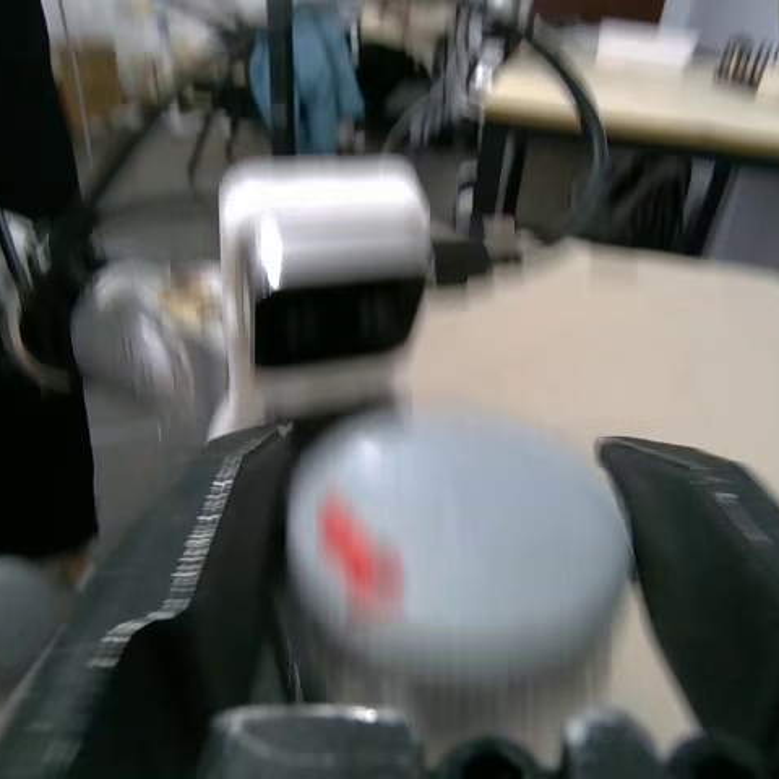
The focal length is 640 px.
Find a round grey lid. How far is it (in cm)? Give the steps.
Pixel: (460, 542)
Edge pixels: (288, 535), (628, 557)
Size in the image = sqrt((628 - 288)^2 + (557 - 535)^2) = 341 px
Actual size ≈ 4.5 cm
Distance = focal length * actual size / size in the image = 640 * 4.5 / 341 = 8.4 cm
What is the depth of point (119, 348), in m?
0.255
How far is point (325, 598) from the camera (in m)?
0.077
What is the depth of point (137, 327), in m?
0.251
